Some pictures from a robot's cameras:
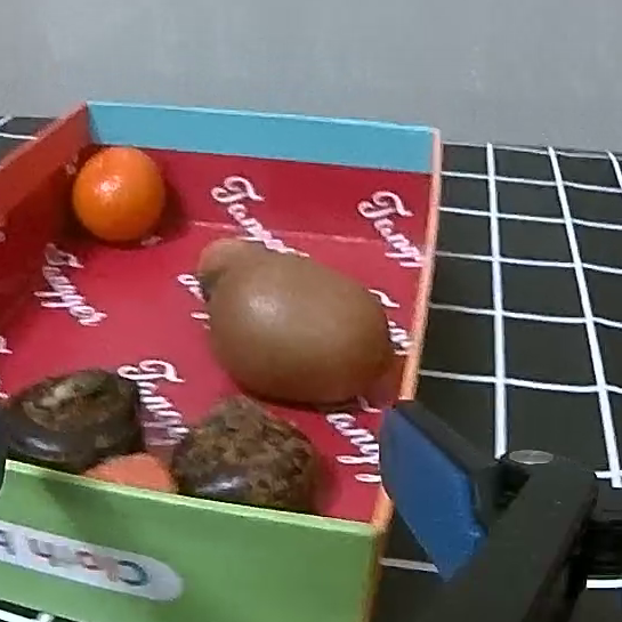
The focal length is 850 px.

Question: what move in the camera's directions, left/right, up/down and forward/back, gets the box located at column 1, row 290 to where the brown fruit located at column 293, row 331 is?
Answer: Right by 10.9 cm / down by 0.5 cm / back by 7.5 cm.

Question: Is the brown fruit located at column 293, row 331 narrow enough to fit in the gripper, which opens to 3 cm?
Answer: No.

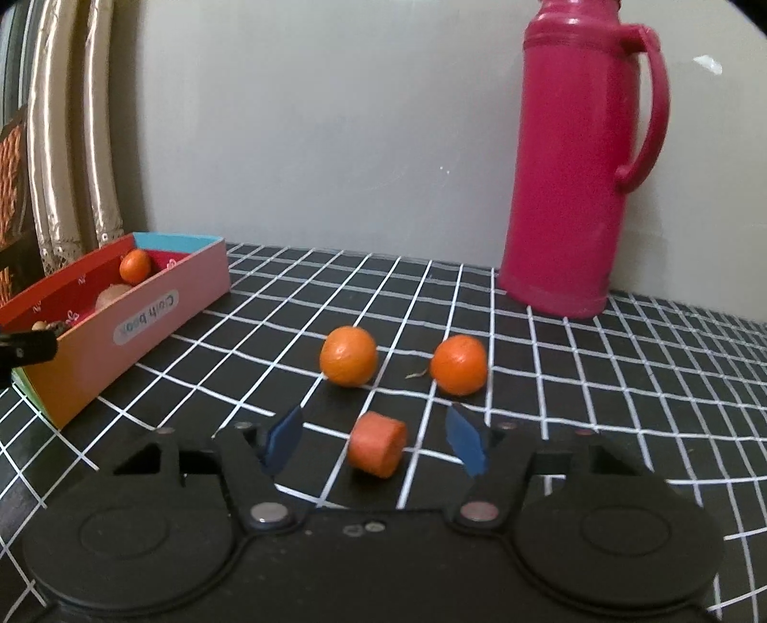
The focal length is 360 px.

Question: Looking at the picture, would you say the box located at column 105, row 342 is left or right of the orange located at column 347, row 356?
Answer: Left.

